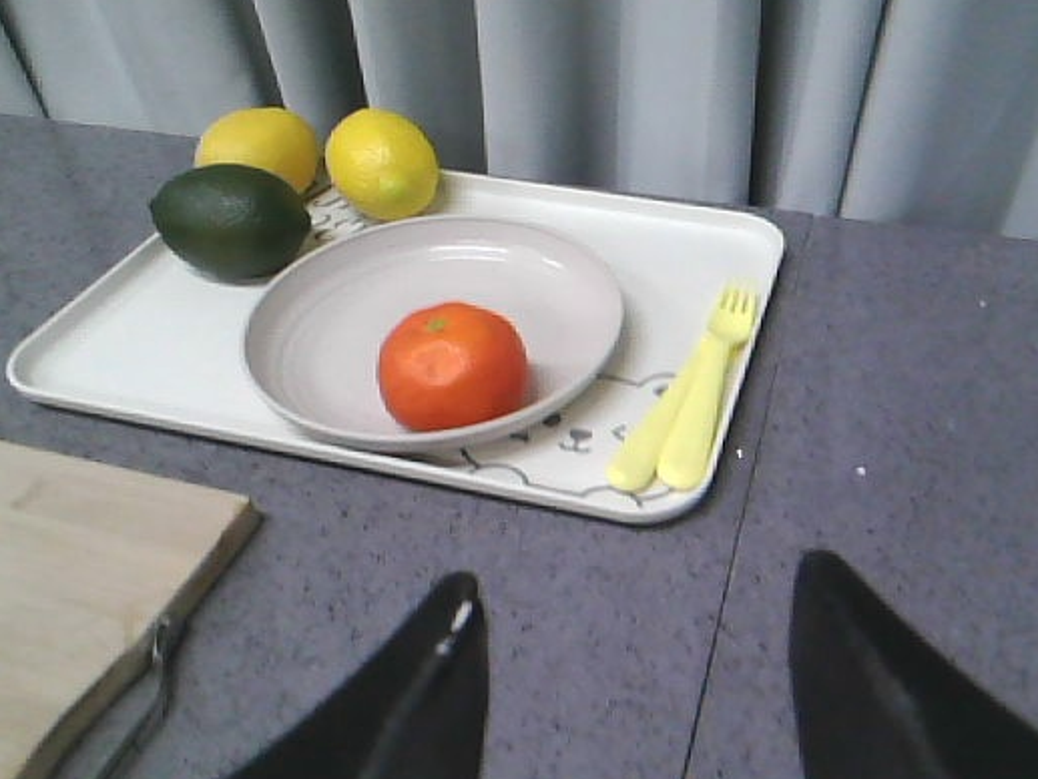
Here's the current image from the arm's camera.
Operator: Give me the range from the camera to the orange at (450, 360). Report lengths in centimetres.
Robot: 45.0 cm.
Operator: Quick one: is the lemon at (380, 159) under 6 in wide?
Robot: Yes.
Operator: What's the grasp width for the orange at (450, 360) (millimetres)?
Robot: 69 mm.
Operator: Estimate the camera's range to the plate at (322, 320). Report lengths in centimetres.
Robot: 56.5 cm.
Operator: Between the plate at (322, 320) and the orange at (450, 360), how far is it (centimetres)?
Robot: 15.0 cm.
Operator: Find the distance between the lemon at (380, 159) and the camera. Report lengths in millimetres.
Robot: 603 mm.
